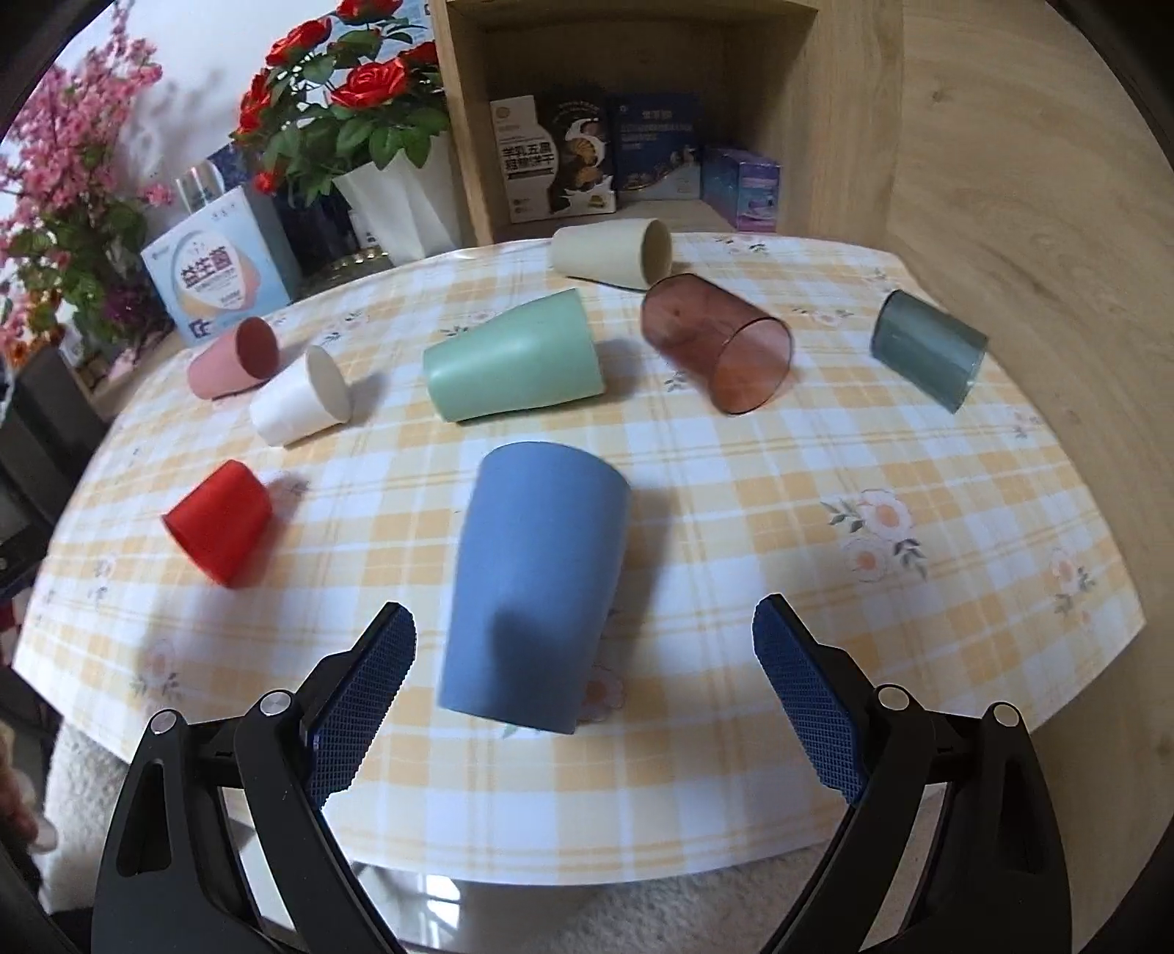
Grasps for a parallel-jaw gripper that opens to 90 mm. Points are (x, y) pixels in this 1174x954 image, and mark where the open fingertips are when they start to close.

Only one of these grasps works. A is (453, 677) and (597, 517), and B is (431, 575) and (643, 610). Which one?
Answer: B

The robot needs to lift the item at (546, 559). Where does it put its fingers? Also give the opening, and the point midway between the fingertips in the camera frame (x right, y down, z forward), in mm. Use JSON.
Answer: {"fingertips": [[436, 578], [633, 612]], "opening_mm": 80, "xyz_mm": [-20, 41, 169]}

